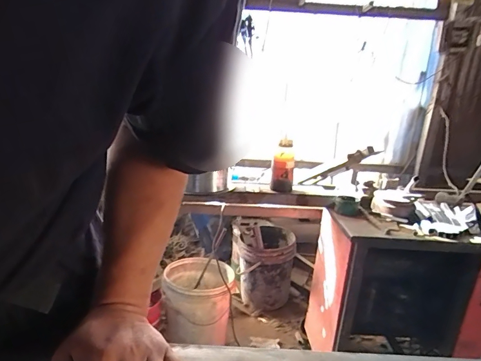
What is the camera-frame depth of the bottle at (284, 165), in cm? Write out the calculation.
Edge pixels: (285, 137), (280, 193)
Real size parallel to the image plane ≈ 20.7 cm
Apparent size = sqrt((285 - 280)^2 + (193 - 137)^2) = 56 px
Focal length ≈ 380 px
Distance = focal length * real size / apparent size = 380 * 20.7 / 56 = 140.5 cm
